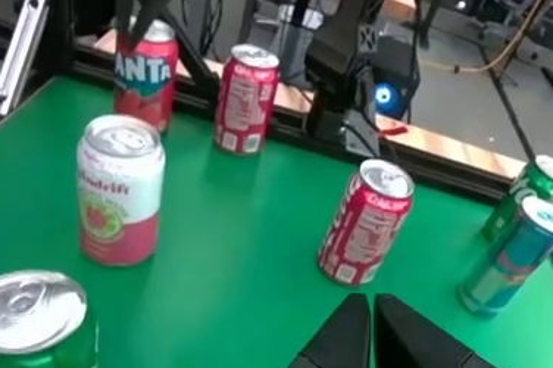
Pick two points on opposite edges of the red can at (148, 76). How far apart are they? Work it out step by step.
Physical span ≈ 6.1 cm
Edge pixels: (115, 76), (172, 76)
Apparent span = 172 - 115 = 57 px
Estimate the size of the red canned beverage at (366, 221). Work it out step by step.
Physical span ≈ 13.0 cm
Edge pixels: (337, 281), (395, 165)
Apparent span = sqrt((395 - 337)^2 + (281 - 165)^2) = 130 px
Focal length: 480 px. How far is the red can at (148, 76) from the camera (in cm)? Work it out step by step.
Depth = focal length * physical span / apparent span = 480 * 6.1 / 57 = 51.4 cm
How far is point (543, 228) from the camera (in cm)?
45.6
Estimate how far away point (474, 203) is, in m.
0.713
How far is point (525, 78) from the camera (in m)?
4.151
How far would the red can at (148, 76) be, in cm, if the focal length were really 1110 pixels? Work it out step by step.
Depth = focal length * physical span / apparent span = 1110 * 6.1 / 57 = 118.8 cm
